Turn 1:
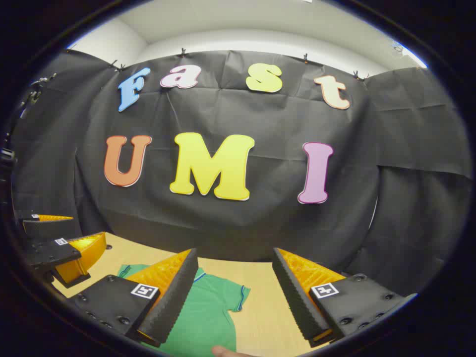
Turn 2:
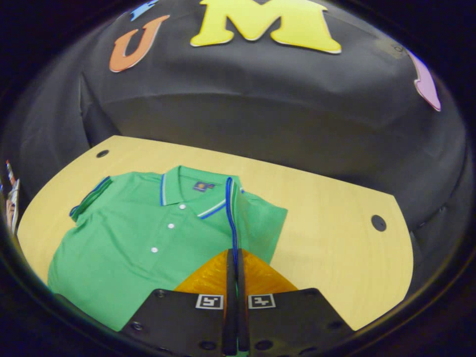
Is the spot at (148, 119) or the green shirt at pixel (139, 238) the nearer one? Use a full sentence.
For the spot at (148, 119) versus the green shirt at pixel (139, 238), closer to the camera is the green shirt at pixel (139, 238).
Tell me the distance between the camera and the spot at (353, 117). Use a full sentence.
Along the camera's viewing axis, the spot at (353, 117) is 255 mm out.
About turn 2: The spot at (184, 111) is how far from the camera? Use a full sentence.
The spot at (184, 111) lies at roughly 382 mm from the camera.
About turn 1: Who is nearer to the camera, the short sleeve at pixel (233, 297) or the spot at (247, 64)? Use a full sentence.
In the comparison between the short sleeve at pixel (233, 297) and the spot at (247, 64), the closer to the camera is the short sleeve at pixel (233, 297).
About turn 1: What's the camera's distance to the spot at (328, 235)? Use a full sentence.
From where the picture was taken, the spot at (328, 235) is about 639 mm away.
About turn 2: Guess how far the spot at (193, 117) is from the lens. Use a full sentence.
Relative to the camera, the spot at (193, 117) sits at a depth of 388 mm.
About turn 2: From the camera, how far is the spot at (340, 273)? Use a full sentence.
In camera coordinates, the spot at (340, 273) has a depth of 163 mm.
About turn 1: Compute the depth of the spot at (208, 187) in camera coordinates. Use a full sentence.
The distance from the camera to the spot at (208, 187) is 654 mm.
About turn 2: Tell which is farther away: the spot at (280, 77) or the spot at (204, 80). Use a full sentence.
Measured from the camera, the farther of the spot at (280, 77) and the spot at (204, 80) is the spot at (204, 80).
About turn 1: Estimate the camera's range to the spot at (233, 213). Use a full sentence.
Along the camera's viewing axis, the spot at (233, 213) is 652 mm out.
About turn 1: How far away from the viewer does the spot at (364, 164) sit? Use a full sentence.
The spot at (364, 164) has a depth from the camera of 614 mm.
